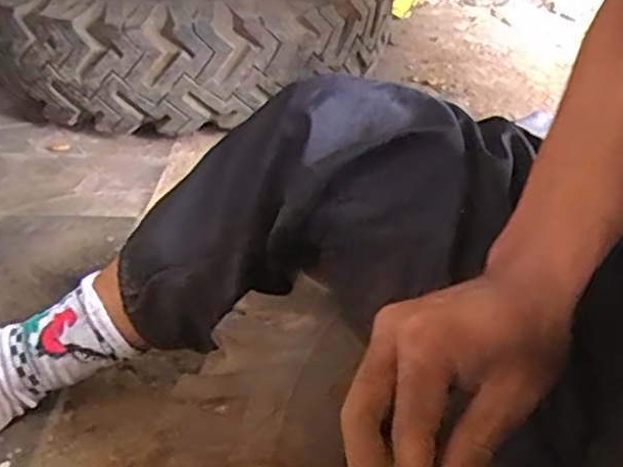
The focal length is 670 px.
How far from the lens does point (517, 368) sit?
1.004 ft

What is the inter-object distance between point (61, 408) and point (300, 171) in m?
0.37

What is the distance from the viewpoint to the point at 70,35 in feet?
3.15

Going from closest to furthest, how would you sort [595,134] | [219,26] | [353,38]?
1. [595,134]
2. [219,26]
3. [353,38]

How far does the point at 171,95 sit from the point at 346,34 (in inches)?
11.21

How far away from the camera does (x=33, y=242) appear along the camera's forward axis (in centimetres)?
88.1

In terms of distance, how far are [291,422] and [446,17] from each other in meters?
1.16

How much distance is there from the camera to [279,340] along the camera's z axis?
51.5 centimetres

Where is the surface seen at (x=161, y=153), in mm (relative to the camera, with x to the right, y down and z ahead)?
(-225, -121, 1054)

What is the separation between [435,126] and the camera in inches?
19.86

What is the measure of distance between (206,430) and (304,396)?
0.07 meters

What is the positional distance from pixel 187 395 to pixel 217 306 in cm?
13.0

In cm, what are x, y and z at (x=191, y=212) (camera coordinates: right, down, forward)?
(-10.4, -1.8, 60.4)

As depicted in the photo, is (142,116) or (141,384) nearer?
(141,384)

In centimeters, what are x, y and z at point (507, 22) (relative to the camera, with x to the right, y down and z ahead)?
(41.8, -44.7, 141.7)

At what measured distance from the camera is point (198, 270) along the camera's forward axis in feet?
1.95

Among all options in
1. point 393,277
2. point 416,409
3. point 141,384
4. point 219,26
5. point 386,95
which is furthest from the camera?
point 219,26

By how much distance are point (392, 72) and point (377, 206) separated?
818 millimetres

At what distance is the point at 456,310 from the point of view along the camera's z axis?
31.3 centimetres

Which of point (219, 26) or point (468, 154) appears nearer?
point (468, 154)

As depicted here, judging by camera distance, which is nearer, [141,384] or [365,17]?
[141,384]

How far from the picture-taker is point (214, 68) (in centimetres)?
98.4

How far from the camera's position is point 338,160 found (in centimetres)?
50.5
